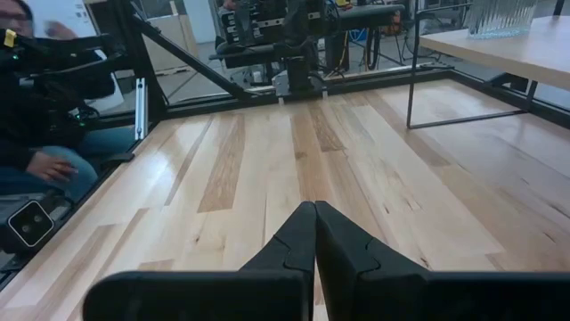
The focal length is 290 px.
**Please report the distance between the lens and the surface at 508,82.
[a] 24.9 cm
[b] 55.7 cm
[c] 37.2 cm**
[b]

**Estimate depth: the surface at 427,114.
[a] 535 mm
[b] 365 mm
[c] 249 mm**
[a]

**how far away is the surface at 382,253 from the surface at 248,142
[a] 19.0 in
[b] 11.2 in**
[a]

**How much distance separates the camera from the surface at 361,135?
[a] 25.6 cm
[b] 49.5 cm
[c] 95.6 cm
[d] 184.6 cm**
[b]

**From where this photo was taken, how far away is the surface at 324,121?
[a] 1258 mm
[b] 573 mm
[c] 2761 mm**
[b]

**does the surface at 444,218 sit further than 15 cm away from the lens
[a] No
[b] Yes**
[b]

